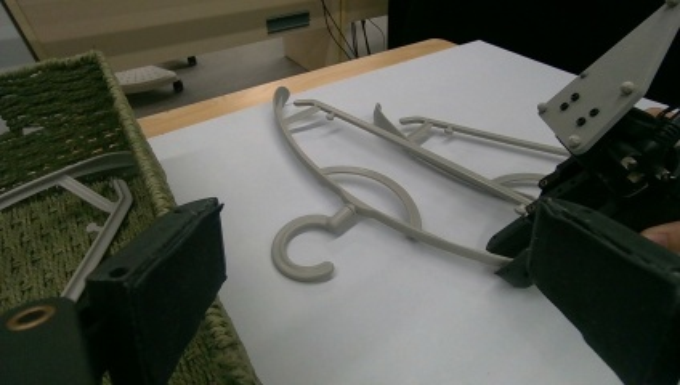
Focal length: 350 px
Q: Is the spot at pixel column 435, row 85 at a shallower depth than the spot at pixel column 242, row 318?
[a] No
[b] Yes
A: a
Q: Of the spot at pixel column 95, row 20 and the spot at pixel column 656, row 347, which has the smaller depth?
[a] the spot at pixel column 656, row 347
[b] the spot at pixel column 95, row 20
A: a
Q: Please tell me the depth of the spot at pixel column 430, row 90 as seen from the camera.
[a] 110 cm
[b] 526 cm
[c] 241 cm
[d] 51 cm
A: d
